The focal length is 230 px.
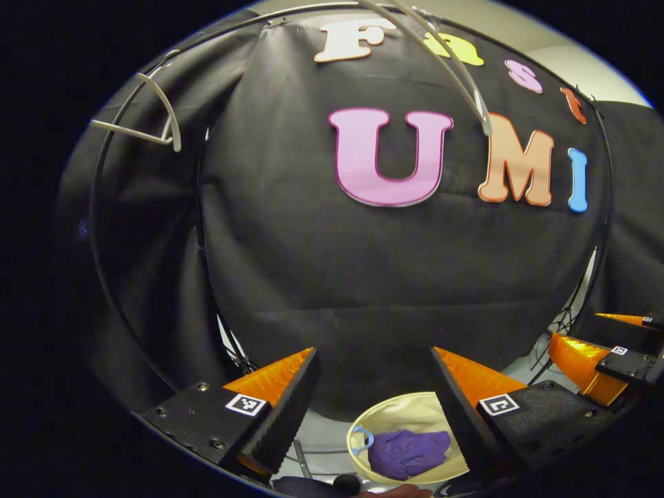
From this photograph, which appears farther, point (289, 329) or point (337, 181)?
point (289, 329)

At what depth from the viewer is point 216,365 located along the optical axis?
0.490 metres

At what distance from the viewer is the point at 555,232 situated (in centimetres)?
43.3

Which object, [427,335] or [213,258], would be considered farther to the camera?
[427,335]

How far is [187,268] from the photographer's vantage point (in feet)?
1.470

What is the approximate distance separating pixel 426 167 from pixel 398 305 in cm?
41.3

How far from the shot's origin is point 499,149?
39.5 cm

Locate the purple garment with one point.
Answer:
(410, 453)

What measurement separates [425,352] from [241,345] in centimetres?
58.4

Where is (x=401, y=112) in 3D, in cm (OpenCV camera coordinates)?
(15.2, -38.8, 43.1)

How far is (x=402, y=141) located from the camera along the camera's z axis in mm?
454

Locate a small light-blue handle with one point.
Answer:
[363,440]

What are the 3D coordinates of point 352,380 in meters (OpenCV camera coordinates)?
(0.046, 0.509, 0.630)

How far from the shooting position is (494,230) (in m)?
0.477

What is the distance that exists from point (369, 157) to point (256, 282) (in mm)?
434

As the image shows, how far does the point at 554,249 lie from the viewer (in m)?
0.450

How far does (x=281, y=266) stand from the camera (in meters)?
0.528

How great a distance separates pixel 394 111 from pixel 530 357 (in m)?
1.672

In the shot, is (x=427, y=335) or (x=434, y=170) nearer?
(x=434, y=170)
